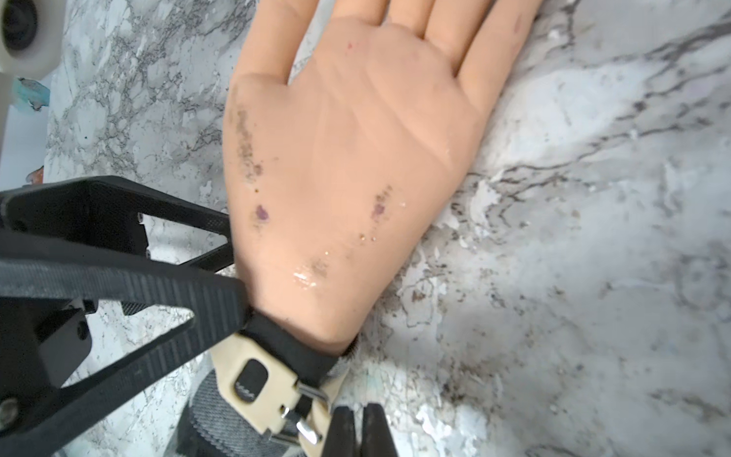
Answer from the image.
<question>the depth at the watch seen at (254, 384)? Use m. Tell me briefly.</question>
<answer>About 0.094 meters.</answer>
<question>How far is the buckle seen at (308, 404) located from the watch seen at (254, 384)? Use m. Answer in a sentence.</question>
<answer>They're about 0.017 meters apart.</answer>
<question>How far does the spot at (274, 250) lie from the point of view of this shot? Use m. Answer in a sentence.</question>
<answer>The depth is 0.098 meters.</answer>
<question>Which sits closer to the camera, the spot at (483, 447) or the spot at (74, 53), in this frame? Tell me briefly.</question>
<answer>The spot at (483, 447), I think.</answer>
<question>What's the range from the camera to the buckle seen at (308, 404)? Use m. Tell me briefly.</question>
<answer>Approximately 0.095 meters.</answer>
